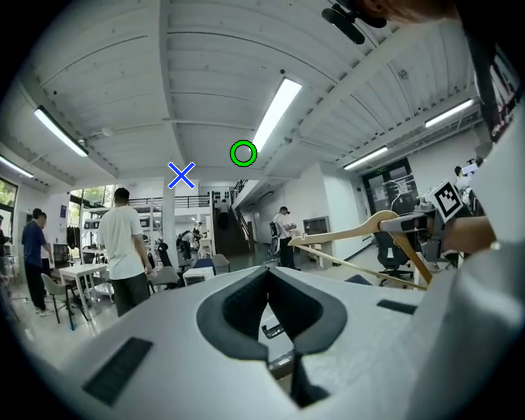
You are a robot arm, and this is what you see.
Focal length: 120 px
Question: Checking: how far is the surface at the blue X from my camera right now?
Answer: 2.47 meters

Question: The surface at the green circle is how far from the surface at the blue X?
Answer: 1.54 meters

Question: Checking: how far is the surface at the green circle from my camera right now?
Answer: 2.45 meters

